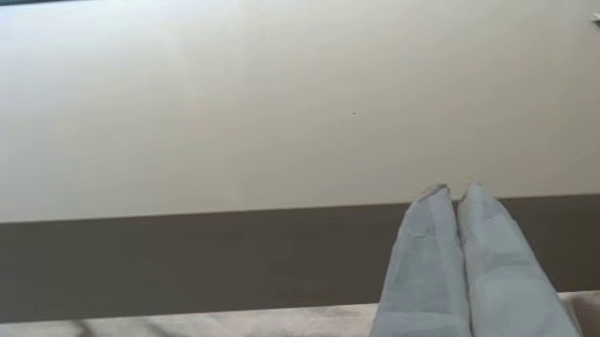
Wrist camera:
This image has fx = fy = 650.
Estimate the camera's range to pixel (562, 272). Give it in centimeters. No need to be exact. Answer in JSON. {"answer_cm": 40}
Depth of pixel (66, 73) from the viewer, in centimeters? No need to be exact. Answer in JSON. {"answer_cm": 51}
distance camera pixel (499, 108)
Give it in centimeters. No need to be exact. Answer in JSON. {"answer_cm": 43}
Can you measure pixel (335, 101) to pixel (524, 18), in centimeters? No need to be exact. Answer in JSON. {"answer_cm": 18}
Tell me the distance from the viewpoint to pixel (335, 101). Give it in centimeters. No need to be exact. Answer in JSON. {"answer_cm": 45}
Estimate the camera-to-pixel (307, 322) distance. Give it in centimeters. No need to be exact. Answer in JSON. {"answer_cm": 69}
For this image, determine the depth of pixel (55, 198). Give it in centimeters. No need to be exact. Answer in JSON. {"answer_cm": 40}
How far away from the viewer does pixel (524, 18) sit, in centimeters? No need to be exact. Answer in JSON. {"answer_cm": 51}
